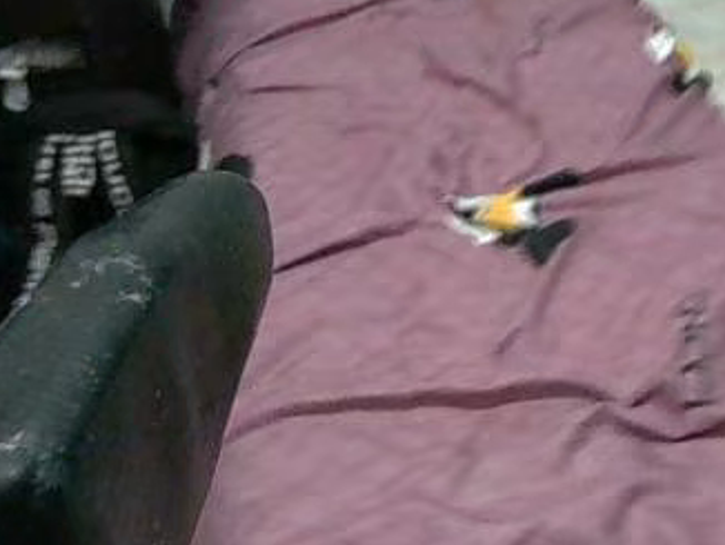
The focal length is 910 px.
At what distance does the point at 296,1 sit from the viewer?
972 mm

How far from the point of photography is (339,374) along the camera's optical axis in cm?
59.1

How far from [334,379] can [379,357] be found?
31 millimetres

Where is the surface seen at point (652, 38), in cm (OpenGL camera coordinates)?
(28.8, 23.2, -85.7)

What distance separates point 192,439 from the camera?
8.4 cm

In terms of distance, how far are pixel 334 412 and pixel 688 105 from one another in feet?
1.464

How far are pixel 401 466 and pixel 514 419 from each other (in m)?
0.071

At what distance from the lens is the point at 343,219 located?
70.8 centimetres

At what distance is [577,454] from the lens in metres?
0.509

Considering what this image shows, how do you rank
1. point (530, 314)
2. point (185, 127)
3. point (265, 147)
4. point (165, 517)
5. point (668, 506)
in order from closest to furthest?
point (165, 517) → point (668, 506) → point (530, 314) → point (265, 147) → point (185, 127)

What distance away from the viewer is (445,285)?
0.641 metres

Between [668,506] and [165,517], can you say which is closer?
[165,517]

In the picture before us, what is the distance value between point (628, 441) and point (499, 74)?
0.440m

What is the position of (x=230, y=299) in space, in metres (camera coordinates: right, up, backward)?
(-0.013, -0.002, -0.094)

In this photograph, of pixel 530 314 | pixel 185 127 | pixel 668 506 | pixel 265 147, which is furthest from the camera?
pixel 185 127

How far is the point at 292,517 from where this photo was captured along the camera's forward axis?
51.6 centimetres

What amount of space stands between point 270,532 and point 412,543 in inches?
3.14

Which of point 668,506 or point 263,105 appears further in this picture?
point 263,105

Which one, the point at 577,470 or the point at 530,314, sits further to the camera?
the point at 530,314

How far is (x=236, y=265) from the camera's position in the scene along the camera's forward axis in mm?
96

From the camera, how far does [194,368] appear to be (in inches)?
3.26

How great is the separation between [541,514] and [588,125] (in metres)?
0.398

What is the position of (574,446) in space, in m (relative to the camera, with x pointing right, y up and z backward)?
(0.121, -0.098, -0.515)
